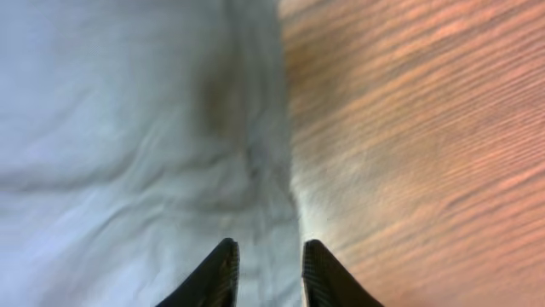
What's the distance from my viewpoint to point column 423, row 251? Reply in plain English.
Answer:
It's roughly 18.8 cm from the lens.
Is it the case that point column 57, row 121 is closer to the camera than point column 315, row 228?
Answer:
yes
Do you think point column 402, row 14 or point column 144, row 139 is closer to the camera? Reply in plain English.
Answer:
Point column 402, row 14.
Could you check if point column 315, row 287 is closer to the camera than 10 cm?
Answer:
yes
